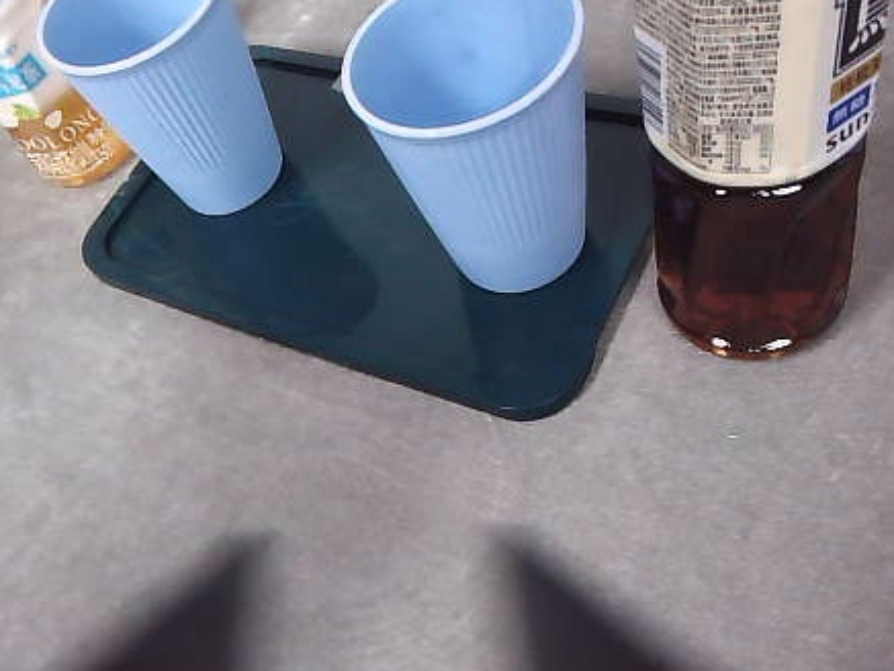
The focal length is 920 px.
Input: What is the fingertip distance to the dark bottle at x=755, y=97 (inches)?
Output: About 6.8 inches
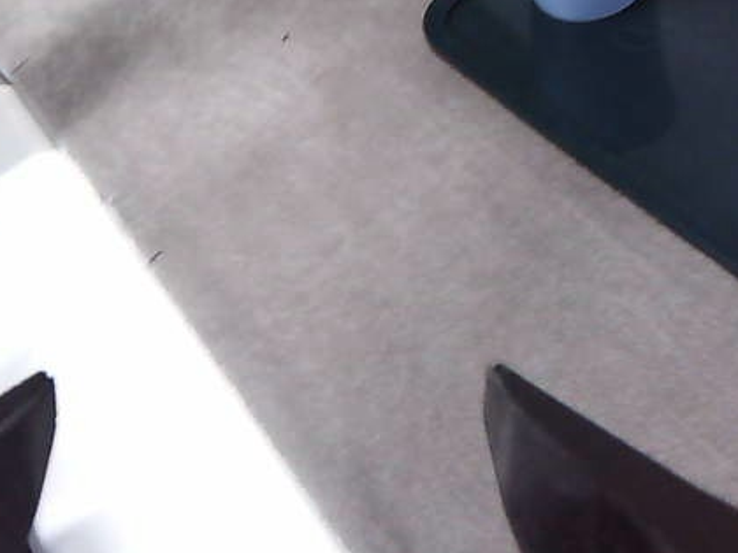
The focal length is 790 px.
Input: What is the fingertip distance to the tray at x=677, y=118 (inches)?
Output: About 12.0 inches
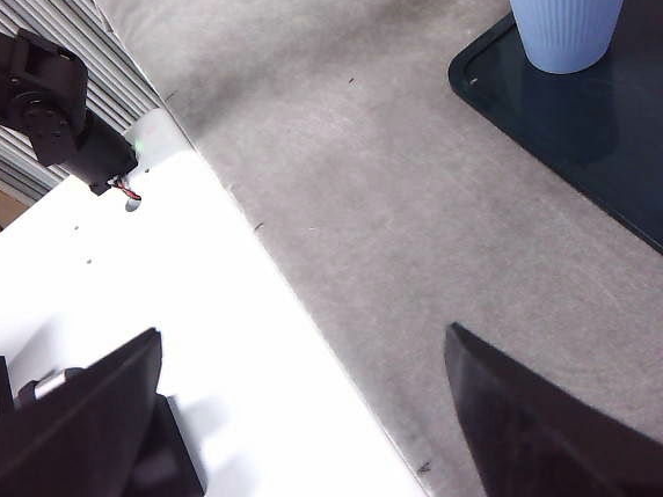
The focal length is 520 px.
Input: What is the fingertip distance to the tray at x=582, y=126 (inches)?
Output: About 12.4 inches
